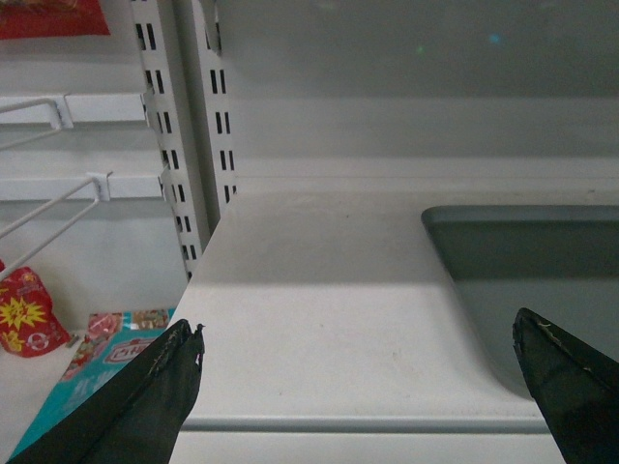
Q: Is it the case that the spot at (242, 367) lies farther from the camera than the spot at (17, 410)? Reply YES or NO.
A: NO
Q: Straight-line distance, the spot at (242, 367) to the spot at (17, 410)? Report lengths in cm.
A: 44.3 cm
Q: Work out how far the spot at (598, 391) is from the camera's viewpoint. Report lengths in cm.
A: 7.4 cm
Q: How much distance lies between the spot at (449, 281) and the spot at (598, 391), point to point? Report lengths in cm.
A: 28.4 cm
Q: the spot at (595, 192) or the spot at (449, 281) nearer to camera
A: the spot at (449, 281)
